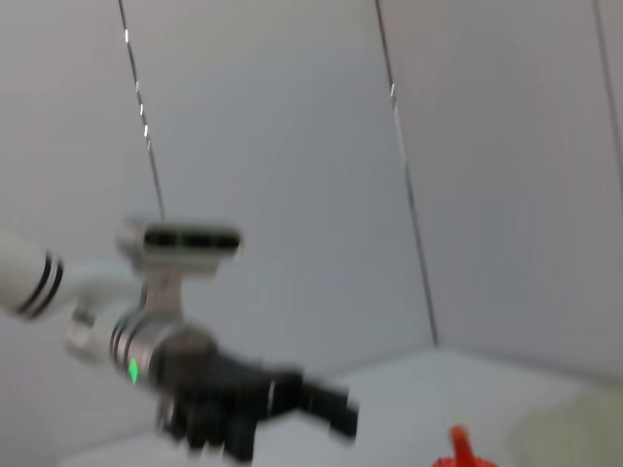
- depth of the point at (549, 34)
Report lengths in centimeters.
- 68 cm
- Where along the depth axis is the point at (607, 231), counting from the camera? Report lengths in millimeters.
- 659 mm
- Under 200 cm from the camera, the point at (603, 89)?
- Yes
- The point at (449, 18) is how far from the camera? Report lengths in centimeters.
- 83 cm
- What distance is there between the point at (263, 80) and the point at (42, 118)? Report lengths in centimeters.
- 31 cm
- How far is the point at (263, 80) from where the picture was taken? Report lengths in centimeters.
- 89 cm
